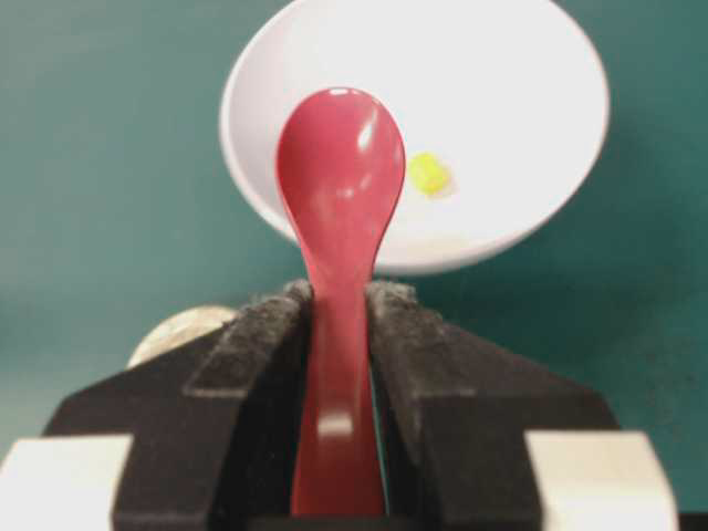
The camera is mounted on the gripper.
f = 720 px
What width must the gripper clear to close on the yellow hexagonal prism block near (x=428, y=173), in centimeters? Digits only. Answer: 2.0
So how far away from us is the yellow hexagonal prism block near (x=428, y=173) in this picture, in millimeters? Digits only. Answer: 329
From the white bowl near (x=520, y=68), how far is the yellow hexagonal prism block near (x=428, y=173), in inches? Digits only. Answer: 2.6
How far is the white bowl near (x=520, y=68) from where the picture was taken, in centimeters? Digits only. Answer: 33.4
